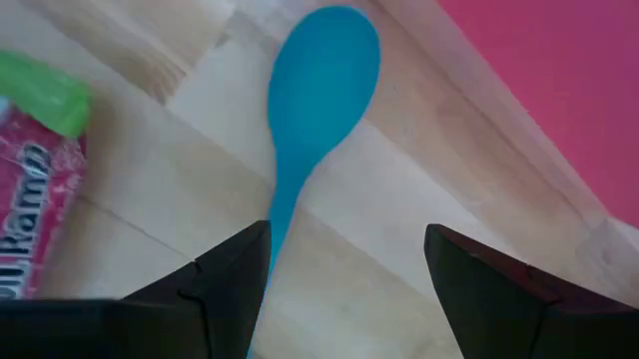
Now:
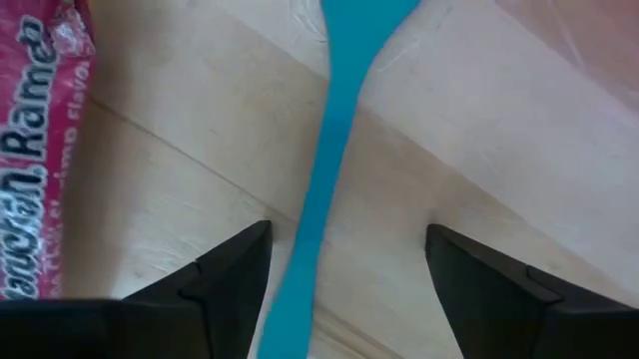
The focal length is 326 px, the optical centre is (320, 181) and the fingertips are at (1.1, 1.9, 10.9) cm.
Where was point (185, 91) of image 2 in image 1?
[157, 189]
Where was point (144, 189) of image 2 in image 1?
[109, 268]
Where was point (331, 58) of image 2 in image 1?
[278, 168]
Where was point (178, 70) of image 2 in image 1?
[152, 172]
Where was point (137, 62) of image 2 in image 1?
[113, 163]
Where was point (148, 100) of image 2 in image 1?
[122, 194]
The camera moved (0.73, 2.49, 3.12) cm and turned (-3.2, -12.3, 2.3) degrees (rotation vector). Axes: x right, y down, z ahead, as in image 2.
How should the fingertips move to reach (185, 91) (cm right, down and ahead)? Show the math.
Match in image 1: (157, 189)
Lens distortion: small
With the camera's turn undone = (157, 189) rotated by (3.2, 12.3, -2.3) degrees = (237, 176)
Disparity in y = 176 - 91 = 85 px
Pixels from centre = 176 - 181 = -5 px
Depth = (focal length * move down - pixels from centre * move ahead) / disparity = (326 * 2.49 - (-5) * 3.12) / 85 = (811.74 - (-15.6)) / 85 = 827.34 / 85 = 9.7 cm
Right of the camera = (x - centre x) * depth / focal length = (185 - 320) * 9.7 / 326 = -4.0 cm
Down from the camera = (y - centre y) * depth / focal length = (91 - 181) * 9.7 / 326 = -2.7 cm
From the fingertips = (right, down, depth) - fingertips = (-4.0, -2.7, 9.7) - (1.1, 1.9, 10.9) = (-5.1, -4.6, -1.2) cm
Between the fingers? no
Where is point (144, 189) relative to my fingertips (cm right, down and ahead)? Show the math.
Match in image 1: (109, 268)
Lens distortion: small
With the camera's turn undone = (109, 268) rotated by (3.2, 12.3, -2.3) degrees = (202, 247)
Disparity in x = 202 - 144 = 58 px
Pixels from centre = 202 - 320 = -118 px
Depth = (focal length * move right - pixels from centre * move ahead) / disparity = (326 * 0.73 - (-118) * 3.12) / 58 = (237.98 - (-368.16)) / 58 = 606.14 / 58 = 10.5 cm
Right of the camera = (x - centre x) * depth / focal length = (144 - 320) * 10.5 / 326 = -5.7 cm
Down from the camera = (y - centre y) * depth / focal length = (189 - 181) * 10.5 / 326 = 0.3 cm
From the fingertips = (right, down, depth) - fingertips = (-5.7, 0.3, 10.5) - (1.1, 1.9, 10.9) = (-6.8, -1.6, -0.4) cm
Between the fingers? no
